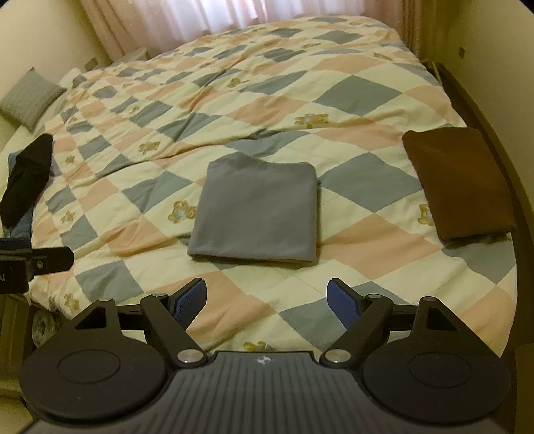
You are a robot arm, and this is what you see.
**Point to a checked quilt.**
(383, 240)

**Do you see a folded brown garment anywhere?**
yes

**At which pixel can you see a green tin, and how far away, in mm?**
no green tin in view

